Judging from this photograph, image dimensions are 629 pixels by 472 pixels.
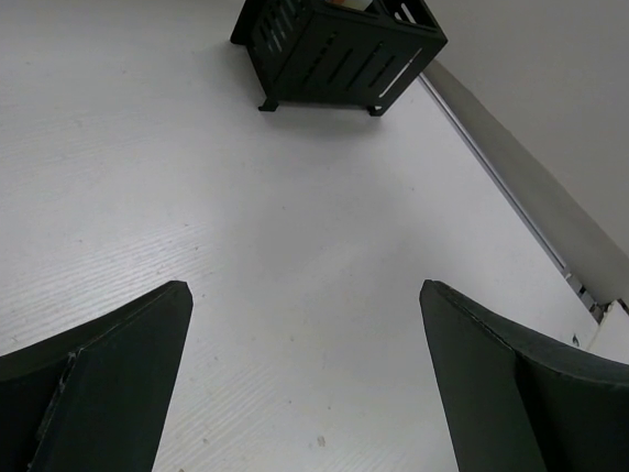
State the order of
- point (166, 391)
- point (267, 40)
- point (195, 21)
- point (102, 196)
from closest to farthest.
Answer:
point (166, 391) < point (102, 196) < point (267, 40) < point (195, 21)

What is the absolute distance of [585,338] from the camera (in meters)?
0.576

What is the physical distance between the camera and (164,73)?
43.1 centimetres

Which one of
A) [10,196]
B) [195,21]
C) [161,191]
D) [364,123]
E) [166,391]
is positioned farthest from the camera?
[364,123]

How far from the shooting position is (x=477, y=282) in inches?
20.43

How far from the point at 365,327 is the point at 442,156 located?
0.315m

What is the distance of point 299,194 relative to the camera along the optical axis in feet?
1.455

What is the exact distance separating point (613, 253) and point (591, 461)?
28.42 inches

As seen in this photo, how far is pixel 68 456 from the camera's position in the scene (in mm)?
79

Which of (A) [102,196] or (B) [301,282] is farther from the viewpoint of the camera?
(B) [301,282]

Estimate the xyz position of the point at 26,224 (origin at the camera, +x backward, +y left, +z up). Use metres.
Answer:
(-0.304, 0.203, 0.008)

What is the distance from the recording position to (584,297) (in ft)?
2.133

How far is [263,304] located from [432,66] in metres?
0.555

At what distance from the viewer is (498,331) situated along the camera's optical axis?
0.094 metres

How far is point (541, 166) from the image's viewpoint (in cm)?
67.2

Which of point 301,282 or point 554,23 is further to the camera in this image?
point 554,23

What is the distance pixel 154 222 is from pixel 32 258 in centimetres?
8.9

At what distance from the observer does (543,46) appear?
62.0cm

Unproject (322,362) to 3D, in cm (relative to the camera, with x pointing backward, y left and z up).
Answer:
(-36.7, -0.7, -10.8)

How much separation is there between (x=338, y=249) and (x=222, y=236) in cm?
11.9

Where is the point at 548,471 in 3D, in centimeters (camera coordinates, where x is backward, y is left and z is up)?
(-6.9, -3.9, -3.9)

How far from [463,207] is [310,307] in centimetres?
29.7
